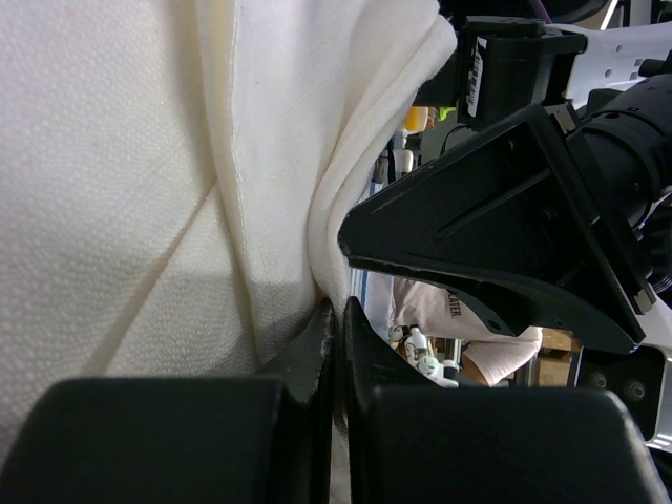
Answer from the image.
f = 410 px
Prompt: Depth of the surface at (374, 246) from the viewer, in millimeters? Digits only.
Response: 143

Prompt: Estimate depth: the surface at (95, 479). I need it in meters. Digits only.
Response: 0.030

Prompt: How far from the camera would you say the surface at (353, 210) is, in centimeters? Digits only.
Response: 14.2

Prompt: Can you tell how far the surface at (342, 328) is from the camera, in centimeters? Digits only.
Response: 11.7

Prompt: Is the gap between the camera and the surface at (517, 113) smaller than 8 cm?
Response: No.

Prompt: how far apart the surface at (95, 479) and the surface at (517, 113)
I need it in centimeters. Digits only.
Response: 15.9

